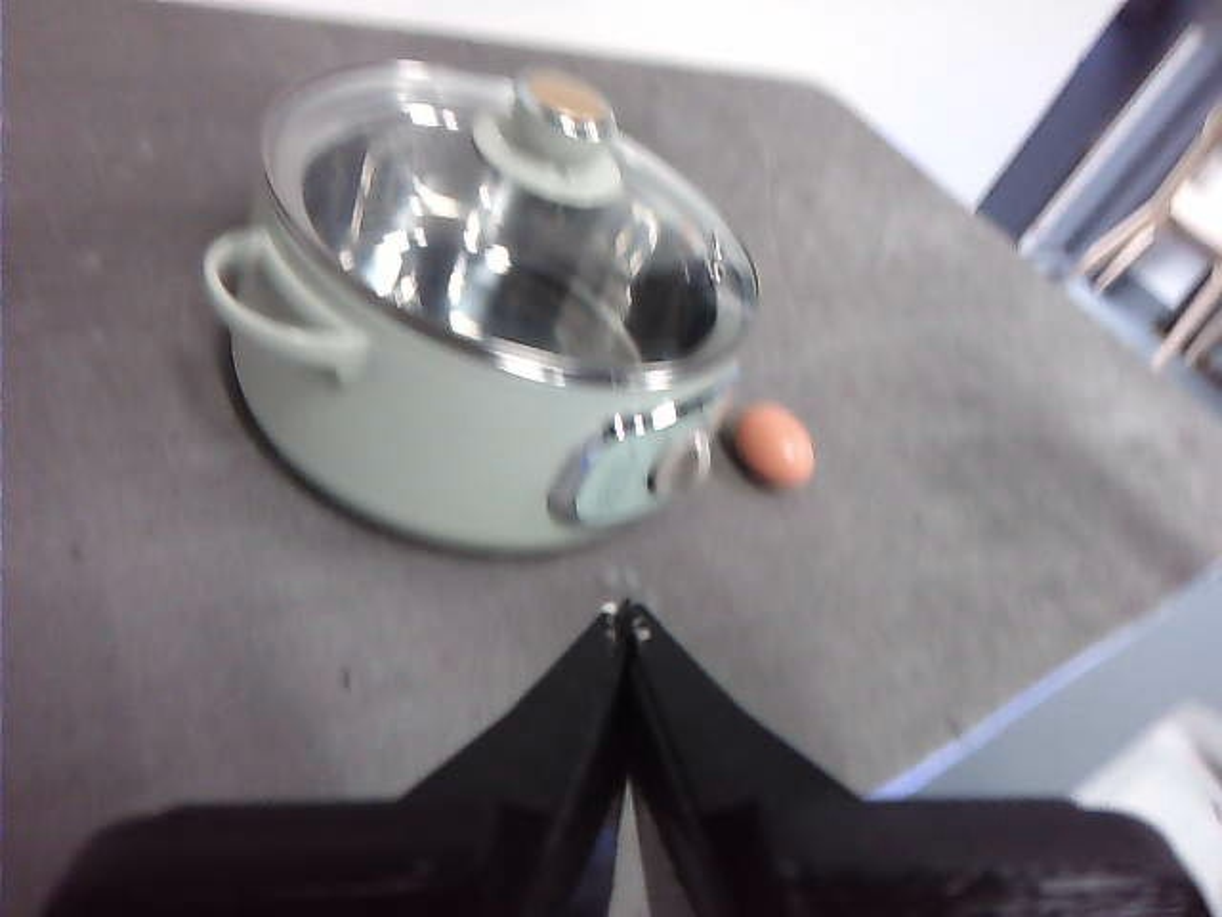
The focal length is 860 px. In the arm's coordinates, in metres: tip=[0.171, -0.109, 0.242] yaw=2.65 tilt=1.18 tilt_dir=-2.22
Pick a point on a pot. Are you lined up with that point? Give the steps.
Pot: pixel (411, 411)
Going straight down, the gripper lands: below the image
Gap right in the image ≈ -0.039 m
Gap up in the image ≈ 0.188 m
Image right, in the arm's axes = (cos(yaw), sin(yaw)) = (cos(2.65), sin(2.65)) = (-0.882, 0.472)
Image up, in the arm's axes = (-sin(yaw), cos(yaw)) = (-0.472, -0.882)
Move = gap right * image right + gap up * image up = -0.039 * (-0.882, 0.472) + 0.188 * (-0.472, -0.882) = (-0.054, -0.184) m
Target = tip + move = (0.171, -0.109) + (-0.054, -0.184) = (0.117, -0.293) m
Distance to move = sqrt((-0.054)^2 + (-0.184)^2) = 0.192 m
Lined up (within 0.02 m)? 0.192 >= 0.02, so no
